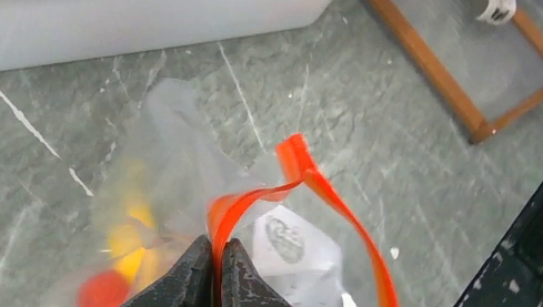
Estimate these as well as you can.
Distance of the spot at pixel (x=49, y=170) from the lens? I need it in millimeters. about 378 mm
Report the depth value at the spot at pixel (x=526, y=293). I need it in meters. about 0.473 m
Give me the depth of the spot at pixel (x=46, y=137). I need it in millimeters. about 388 mm
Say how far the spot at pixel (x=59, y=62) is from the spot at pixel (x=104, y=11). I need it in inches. about 3.3 in
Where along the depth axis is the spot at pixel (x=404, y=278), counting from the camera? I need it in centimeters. about 43.9 cm
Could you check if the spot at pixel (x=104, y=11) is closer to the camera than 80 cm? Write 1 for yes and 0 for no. 1
